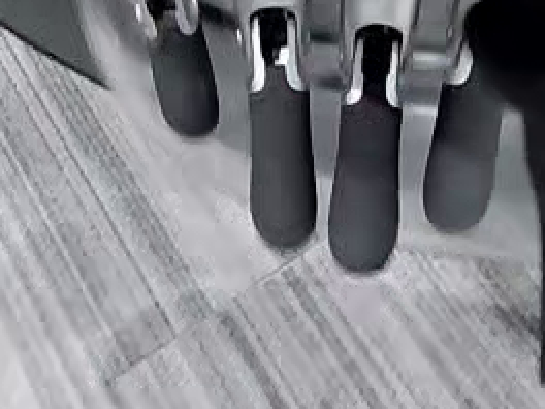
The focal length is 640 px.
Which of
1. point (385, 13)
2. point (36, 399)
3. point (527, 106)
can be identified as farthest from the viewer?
point (36, 399)

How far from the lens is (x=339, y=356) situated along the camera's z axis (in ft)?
1.80

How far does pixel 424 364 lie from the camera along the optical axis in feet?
1.75

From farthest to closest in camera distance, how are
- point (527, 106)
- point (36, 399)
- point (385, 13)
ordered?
point (36, 399), point (385, 13), point (527, 106)

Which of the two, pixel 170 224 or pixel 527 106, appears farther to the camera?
pixel 170 224

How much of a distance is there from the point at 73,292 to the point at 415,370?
0.31 meters

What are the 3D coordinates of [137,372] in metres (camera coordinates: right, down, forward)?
(-0.112, 0.142, 0.572)

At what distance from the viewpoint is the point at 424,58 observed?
15.2 cm

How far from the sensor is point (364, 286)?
0.57 meters

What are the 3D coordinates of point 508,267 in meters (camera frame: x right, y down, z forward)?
(0.209, 0.056, 0.550)

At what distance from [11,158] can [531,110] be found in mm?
668

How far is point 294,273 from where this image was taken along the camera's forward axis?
1.906ft

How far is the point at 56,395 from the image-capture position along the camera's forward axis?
576mm

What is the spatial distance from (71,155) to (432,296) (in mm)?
374

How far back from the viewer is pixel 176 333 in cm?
57.9

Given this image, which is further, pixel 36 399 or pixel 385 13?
pixel 36 399

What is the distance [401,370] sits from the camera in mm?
534

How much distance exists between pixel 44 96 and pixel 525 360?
534 mm

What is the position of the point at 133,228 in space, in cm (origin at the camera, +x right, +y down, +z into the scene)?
(-12.7, 2.2, 62.3)

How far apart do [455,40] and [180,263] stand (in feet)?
1.58

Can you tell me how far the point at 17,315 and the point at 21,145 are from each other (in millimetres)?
171

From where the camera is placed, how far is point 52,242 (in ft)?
2.07
